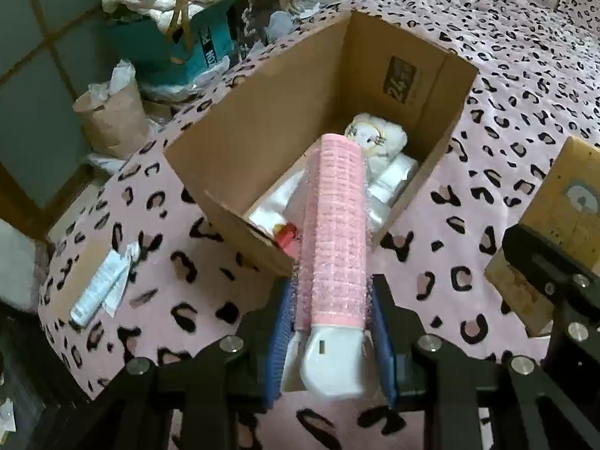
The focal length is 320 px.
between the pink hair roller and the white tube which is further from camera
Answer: the white tube
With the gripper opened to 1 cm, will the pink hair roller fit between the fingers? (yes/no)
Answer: no
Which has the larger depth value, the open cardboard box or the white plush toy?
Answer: the white plush toy
